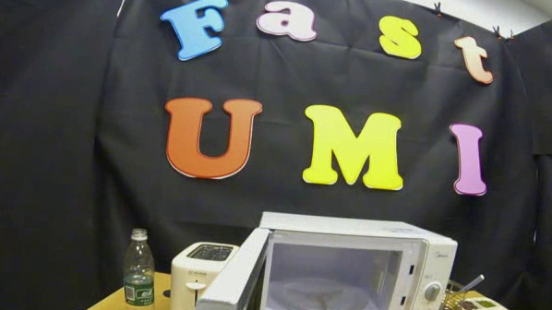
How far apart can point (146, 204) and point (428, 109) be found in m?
1.038

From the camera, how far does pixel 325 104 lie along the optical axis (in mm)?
969

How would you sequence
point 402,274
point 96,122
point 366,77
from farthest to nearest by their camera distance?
point 366,77 → point 96,122 → point 402,274

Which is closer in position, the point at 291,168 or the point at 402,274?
the point at 402,274

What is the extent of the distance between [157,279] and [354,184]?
26.74 inches

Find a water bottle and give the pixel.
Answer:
[139, 280]

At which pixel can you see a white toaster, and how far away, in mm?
[198,270], 465 mm

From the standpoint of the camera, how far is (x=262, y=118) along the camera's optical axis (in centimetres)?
94.1

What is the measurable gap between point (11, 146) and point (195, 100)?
0.584 m

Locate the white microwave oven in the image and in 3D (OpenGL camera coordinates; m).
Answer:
(365, 270), at (0.218, -0.295, -0.620)

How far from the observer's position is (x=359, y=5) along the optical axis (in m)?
1.050

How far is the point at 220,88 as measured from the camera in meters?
0.948

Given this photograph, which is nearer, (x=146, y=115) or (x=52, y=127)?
(x=52, y=127)

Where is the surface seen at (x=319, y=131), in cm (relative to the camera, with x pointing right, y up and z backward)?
(14.2, 8.9, -95.1)

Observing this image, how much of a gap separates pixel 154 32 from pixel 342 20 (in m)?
0.699

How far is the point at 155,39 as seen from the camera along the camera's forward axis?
949 millimetres

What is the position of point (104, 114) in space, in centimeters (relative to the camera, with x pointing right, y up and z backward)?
(-55.0, 17.6, -85.3)

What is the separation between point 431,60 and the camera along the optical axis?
1014 mm

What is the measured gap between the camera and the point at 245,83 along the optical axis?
0.959 metres

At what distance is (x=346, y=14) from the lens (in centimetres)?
103.5
